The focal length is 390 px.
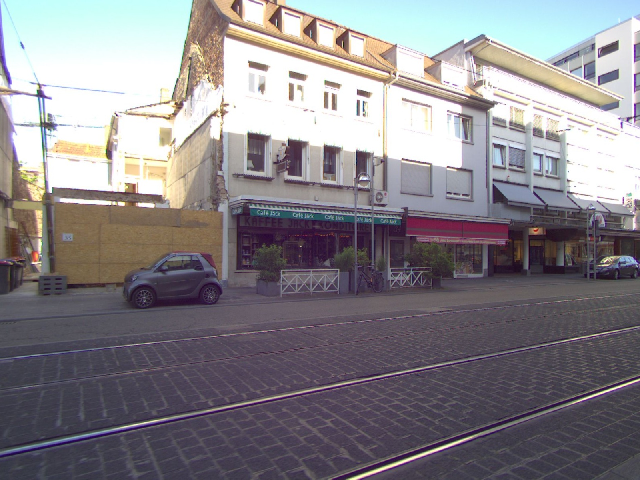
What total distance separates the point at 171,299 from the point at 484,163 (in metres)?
21.5

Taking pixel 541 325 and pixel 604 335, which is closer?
pixel 604 335

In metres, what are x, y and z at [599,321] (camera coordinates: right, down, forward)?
(5.55, 1.56, 8.04)

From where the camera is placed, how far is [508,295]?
1386cm

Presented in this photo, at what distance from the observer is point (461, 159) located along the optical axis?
2447 centimetres

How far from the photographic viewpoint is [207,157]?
16699 millimetres

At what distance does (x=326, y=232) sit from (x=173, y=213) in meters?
8.50

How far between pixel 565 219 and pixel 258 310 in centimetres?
3030

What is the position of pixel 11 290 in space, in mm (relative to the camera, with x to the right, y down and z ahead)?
(-10342, 1613, 12770)

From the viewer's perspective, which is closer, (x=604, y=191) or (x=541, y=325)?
(x=541, y=325)

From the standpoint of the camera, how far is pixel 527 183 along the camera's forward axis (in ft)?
93.1

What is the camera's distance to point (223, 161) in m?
16.3

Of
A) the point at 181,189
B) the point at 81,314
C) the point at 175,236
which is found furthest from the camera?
the point at 181,189

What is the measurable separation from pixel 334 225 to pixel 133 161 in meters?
14.9

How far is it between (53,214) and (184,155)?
26.7ft

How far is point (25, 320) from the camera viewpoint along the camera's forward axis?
8.60m

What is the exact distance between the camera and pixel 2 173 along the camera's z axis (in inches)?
637

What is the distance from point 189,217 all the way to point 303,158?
19.9ft

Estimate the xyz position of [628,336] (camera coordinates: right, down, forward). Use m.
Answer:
(5.18, 1.56, 6.82)

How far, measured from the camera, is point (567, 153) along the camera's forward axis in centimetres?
3206

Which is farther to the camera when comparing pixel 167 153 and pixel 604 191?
pixel 604 191

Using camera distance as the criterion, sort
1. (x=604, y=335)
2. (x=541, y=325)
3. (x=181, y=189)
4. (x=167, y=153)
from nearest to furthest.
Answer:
1. (x=604, y=335)
2. (x=541, y=325)
3. (x=181, y=189)
4. (x=167, y=153)

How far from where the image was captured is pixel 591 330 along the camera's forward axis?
7225 millimetres
